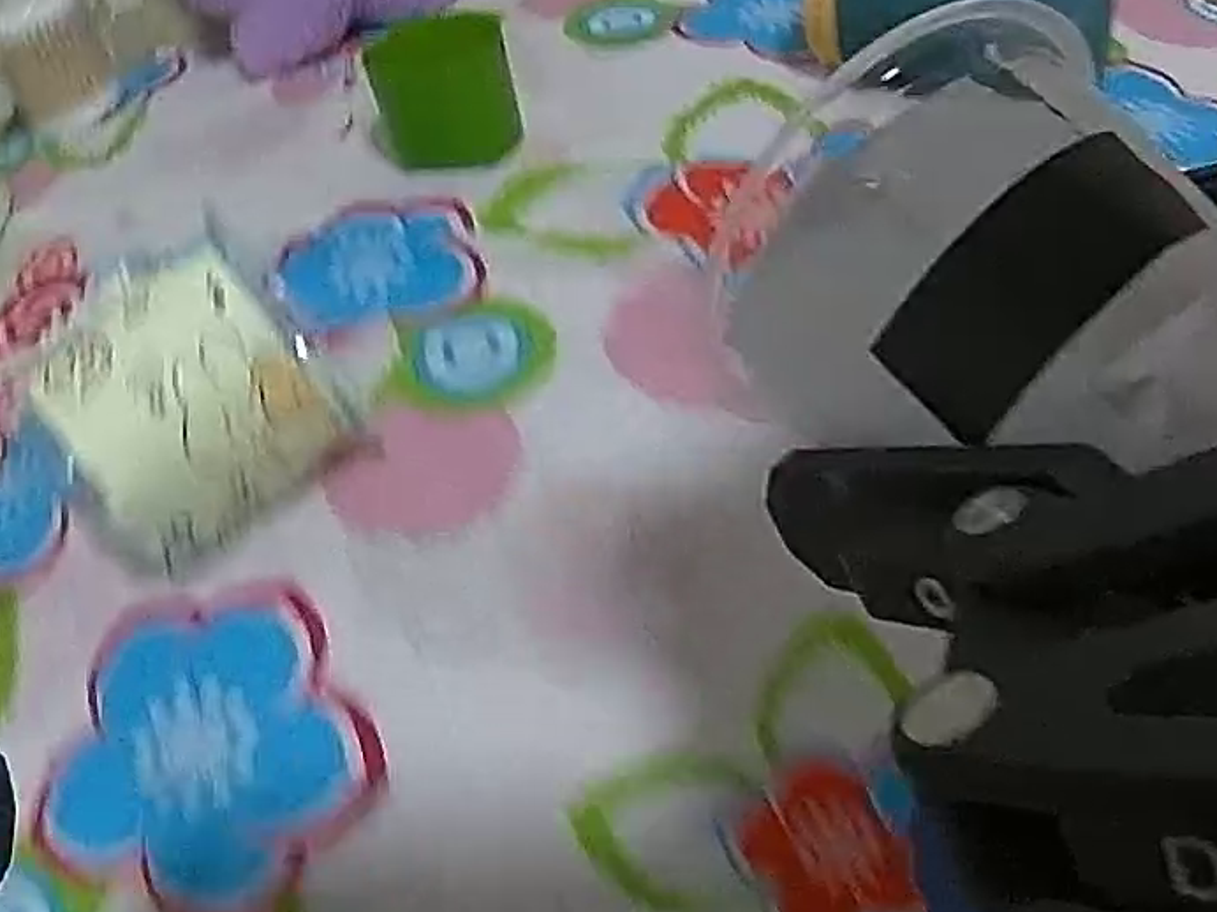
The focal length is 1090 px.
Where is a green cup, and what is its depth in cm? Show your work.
Location: (439, 73)
Endpoints: (379, 106), (511, 80)
Apparent size = √((511 - 379)² + (106 - 80)²) = 135 px
Actual size ≈ 4.8 cm
Distance = focal length × actual size / apparent size = 1090 × 4.8 / 135 = 38.8 cm
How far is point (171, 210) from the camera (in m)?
0.432
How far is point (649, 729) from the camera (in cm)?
21.7
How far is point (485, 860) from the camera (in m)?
0.206
